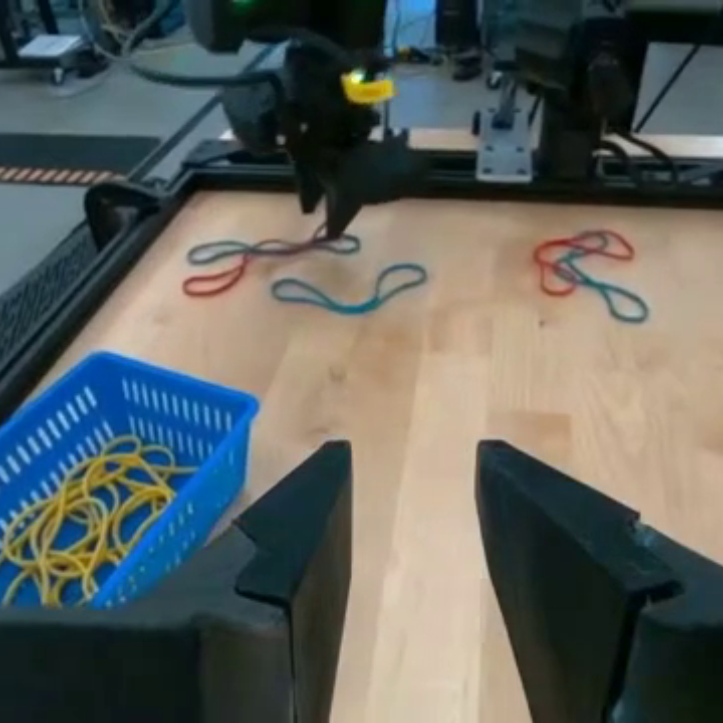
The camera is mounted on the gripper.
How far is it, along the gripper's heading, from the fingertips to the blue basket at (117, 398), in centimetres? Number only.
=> 24.8
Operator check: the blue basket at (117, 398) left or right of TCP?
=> left
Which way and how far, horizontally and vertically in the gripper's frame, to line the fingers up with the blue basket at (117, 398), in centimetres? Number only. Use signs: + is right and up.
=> [-14.9, -8.9]
